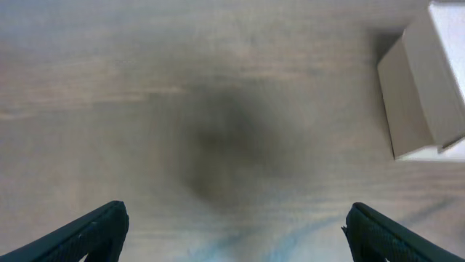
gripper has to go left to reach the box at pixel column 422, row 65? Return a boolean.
false
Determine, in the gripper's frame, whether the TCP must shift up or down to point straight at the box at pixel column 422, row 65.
up
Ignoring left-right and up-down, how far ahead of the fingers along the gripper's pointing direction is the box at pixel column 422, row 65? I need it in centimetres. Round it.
about 17 centimetres
